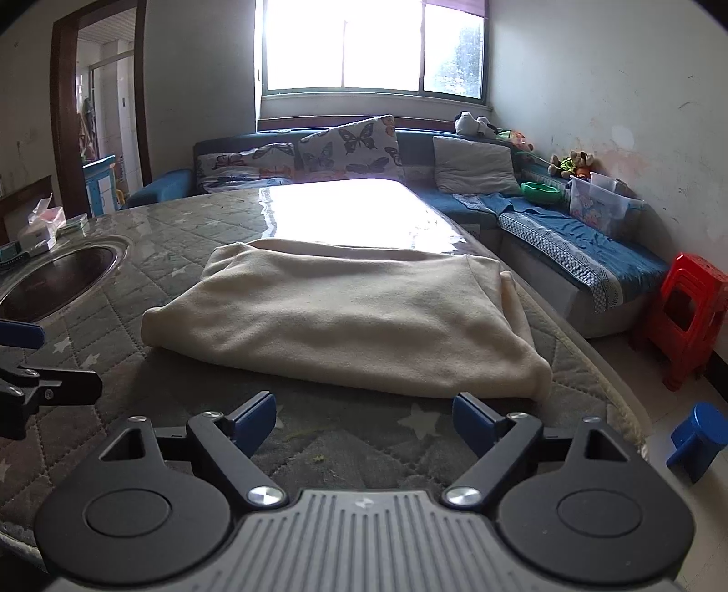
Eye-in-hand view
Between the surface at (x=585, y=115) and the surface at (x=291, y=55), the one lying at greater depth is the surface at (x=291, y=55).
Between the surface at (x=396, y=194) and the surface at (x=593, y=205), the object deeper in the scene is the surface at (x=593, y=205).
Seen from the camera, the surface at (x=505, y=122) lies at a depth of 8 feet.
